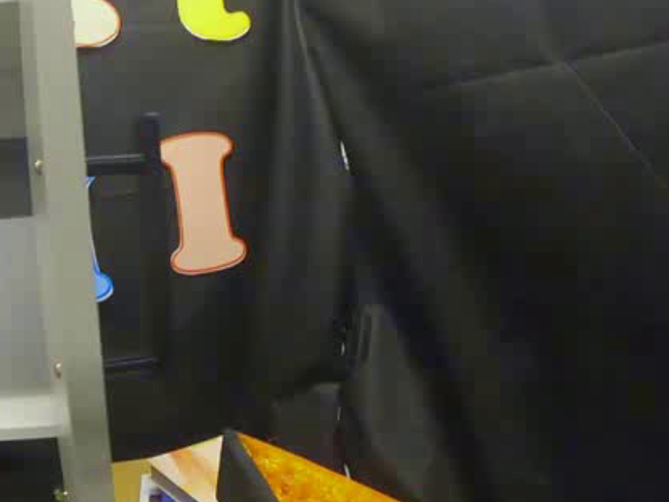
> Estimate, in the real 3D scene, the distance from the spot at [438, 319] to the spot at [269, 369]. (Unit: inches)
15.6 in
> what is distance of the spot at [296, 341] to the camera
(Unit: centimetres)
It's roughly 111.8 cm from the lens.
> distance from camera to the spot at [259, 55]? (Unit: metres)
Around 1.067 m.
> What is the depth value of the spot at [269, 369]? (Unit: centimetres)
It's about 111.2 cm away.
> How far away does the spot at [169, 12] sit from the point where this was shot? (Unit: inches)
It's 36.9 in away.
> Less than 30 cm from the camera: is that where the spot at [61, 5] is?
Yep
